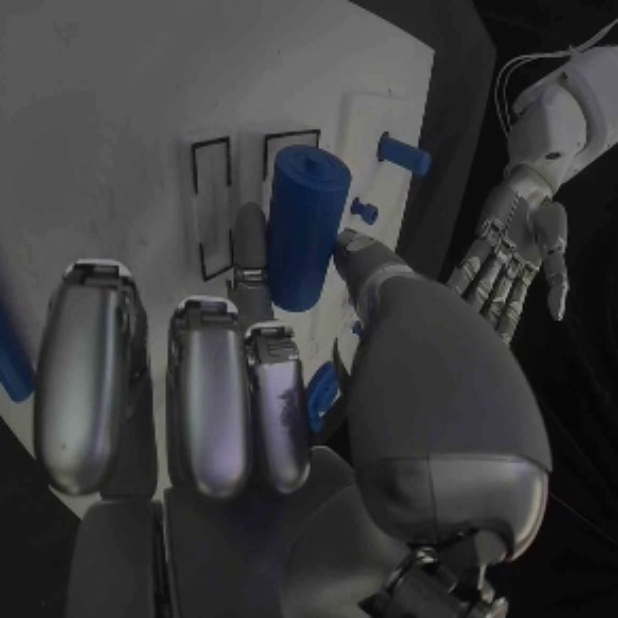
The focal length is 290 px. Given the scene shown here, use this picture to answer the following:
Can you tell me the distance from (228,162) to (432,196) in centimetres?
37.9

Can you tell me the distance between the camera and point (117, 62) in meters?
0.076

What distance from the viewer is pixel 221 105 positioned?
116 millimetres

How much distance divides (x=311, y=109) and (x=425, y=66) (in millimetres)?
178

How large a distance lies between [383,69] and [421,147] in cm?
13.9

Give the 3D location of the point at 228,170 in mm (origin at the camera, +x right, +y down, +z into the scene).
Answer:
(-37, -50, 121)

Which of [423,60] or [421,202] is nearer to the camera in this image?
[423,60]

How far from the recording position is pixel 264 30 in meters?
0.113

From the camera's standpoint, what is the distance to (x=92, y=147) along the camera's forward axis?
8.3 centimetres

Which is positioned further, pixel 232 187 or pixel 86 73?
pixel 232 187

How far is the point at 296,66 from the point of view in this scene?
13.5cm

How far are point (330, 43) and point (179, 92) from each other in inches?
3.91

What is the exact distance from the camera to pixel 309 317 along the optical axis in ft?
0.843

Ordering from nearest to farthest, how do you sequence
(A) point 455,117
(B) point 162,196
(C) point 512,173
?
(B) point 162,196, (C) point 512,173, (A) point 455,117

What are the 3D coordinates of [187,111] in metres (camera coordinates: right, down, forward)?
(-0.053, -0.069, 0.106)

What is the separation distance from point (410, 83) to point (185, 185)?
22.6 cm

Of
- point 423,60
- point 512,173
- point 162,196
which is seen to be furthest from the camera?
point 512,173

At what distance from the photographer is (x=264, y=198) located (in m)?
0.142

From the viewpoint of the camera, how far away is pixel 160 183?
11.1 cm

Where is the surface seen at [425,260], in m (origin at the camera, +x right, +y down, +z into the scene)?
(0.224, -0.073, 0.517)

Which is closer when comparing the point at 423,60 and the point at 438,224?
the point at 423,60

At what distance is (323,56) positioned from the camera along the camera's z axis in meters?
0.145
